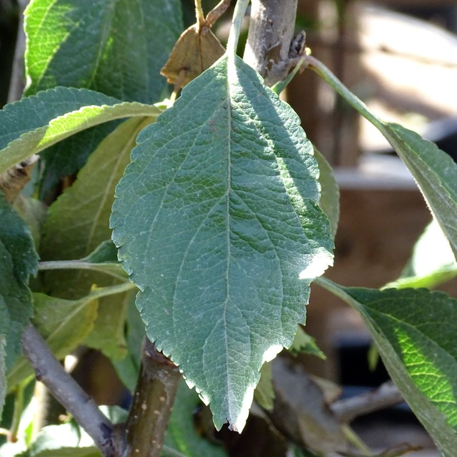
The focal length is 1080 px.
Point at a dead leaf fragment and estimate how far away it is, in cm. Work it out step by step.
Location: (192, 55)
Edge pixels: (168, 81), (212, 32)
Size in pixels = √((212 − 168)² + (81 − 32)²) = 66 px
Actual size ≈ 1.5 cm
Depth = focal length × actual size / size in pixels = 1080 × 1.5 / 66 = 24.5 cm
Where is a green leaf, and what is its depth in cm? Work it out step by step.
Location: (223, 231)
Edge pixels: (220, 426), (225, 56)
Size in pixels = √((225 − 220)² + (426 − 56)²) = 370 px
Actual size ≈ 7.0 cm
Depth = focal length × actual size / size in pixels = 1080 × 7.0 / 370 = 20.4 cm
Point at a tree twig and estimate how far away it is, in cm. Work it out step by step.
Location: (367, 402)
Edge pixels: (334, 413), (399, 391)
Size in pixels = √((399 − 334)² + (413 − 391)²) = 69 px
Actual size ≈ 2.1 cm
Depth = focal length × actual size / size in pixels = 1080 × 2.1 / 69 = 32.9 cm
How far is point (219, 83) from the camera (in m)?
0.217
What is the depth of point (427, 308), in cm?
24.8
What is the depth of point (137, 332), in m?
0.306
